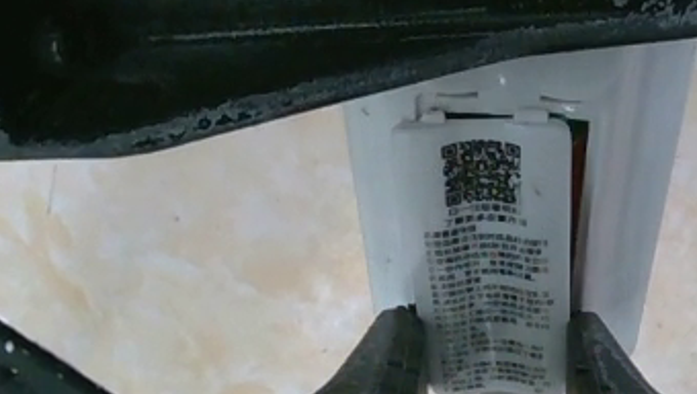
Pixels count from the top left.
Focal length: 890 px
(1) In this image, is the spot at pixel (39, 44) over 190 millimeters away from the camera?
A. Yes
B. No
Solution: B. No
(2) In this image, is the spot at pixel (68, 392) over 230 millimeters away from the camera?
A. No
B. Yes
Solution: B. Yes
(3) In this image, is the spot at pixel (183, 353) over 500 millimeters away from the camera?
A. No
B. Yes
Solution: A. No
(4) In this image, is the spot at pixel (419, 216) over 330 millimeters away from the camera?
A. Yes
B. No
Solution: B. No
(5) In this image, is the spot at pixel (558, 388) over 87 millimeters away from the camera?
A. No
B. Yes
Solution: B. Yes
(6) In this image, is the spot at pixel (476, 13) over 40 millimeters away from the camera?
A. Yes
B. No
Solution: A. Yes
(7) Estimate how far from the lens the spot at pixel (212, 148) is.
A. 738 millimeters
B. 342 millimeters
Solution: B. 342 millimeters
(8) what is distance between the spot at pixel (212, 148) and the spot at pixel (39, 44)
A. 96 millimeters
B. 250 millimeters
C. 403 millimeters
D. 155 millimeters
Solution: B. 250 millimeters
